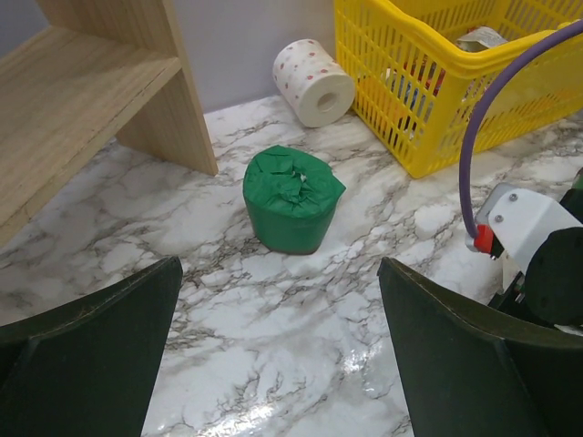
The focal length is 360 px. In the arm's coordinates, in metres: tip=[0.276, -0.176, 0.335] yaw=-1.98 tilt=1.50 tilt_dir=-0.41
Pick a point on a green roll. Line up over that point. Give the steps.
Green roll: pixel (292, 191)
Going straight down, the gripper lands at: (289, 400)
Offset right in the image ≈ 0.004 m
Offset up in the image ≈ 0.198 m
Image right, in the arm's axes = (cos(yaw), sin(yaw)) = (cos(-1.98), sin(-1.98)) = (-0.398, -0.917)
Image up, in the arm's axes = (-sin(yaw), cos(yaw)) = (0.917, -0.398)
Move = offset right × image right + offset up × image up = 0.004 × (-0.398, -0.917) + 0.198 × (0.917, -0.398) = (0.180, -0.082) m
Target = tip + move = (0.276, -0.176) + (0.180, -0.082) = (0.456, -0.258) m
Length of the move = √(0.180² + (-0.082)²) = 0.198 m
Lined up before moving (within 0.02 m)? 0.198 ≥ 0.02, so no
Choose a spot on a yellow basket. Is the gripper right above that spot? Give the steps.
Yellow basket: pixel (420, 86)
Going straight down, the gripper lands at: (289, 400)
Offset right in the image ≈ 0.167 m
Offset up in the image ≈ 0.337 m
Image right, in the arm's axes = (cos(yaw), sin(yaw)) = (cos(-1.98), sin(-1.98)) = (-0.398, -0.917)
Image up, in the arm's axes = (-sin(yaw), cos(yaw)) = (0.917, -0.398)
Move = offset right × image right + offset up × image up = 0.167 × (-0.398, -0.917) + 0.337 × (0.917, -0.398) = (0.243, -0.287) m
Target = tip + move = (0.276, -0.176) + (0.243, -0.287) = (0.519, -0.463) m
Length of the move = √(0.243² + (-0.287)²) = 0.376 m
Lined up (within 0.02 m)? 0.376 ≥ 0.02, so no
